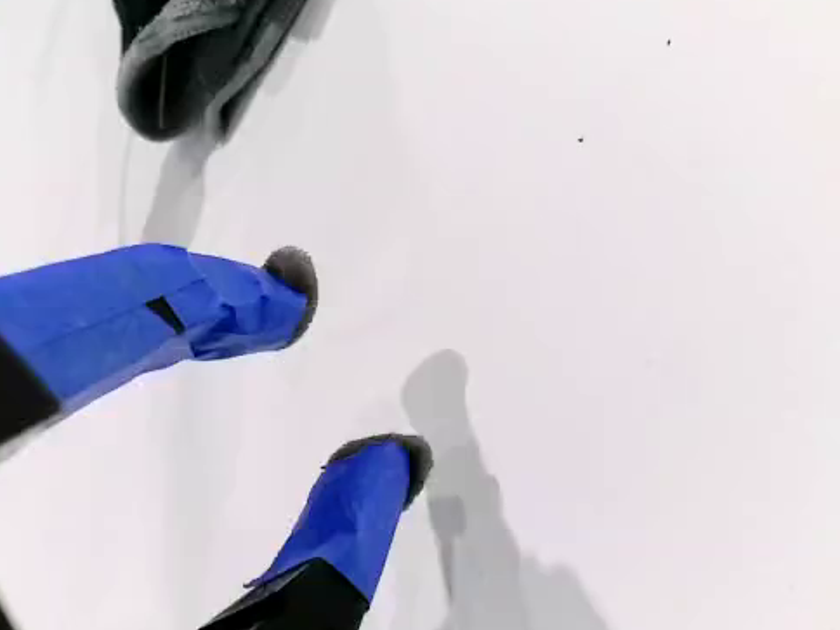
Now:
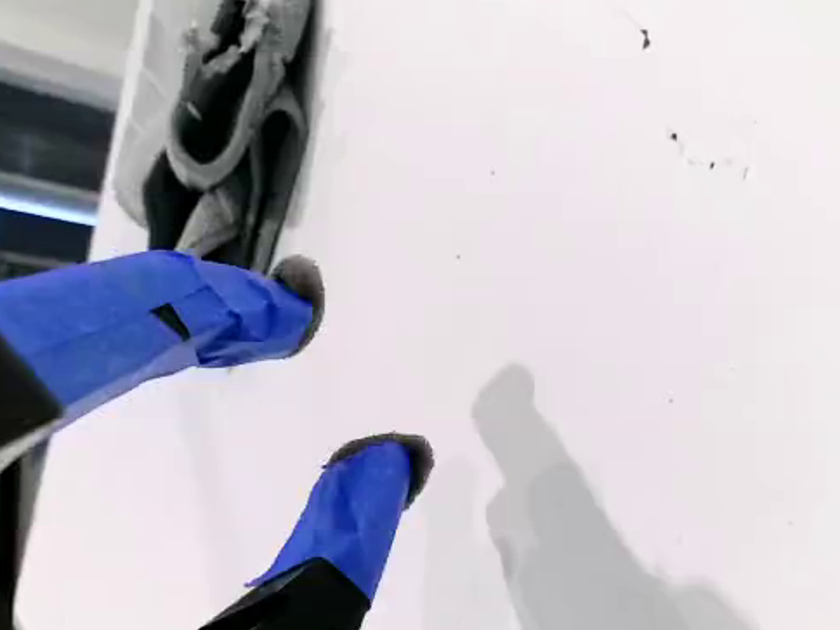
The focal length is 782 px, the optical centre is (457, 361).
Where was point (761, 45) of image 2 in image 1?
out of view
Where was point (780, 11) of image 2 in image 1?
out of view
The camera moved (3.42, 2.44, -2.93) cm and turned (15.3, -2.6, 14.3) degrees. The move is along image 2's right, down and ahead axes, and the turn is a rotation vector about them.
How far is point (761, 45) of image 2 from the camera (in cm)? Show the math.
Same point in image 1: out of view, so can't triangulate
Depth: about 11.6 cm
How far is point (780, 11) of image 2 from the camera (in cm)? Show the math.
Same point in image 1: out of view, so can't triangulate
Depth: about 11.5 cm
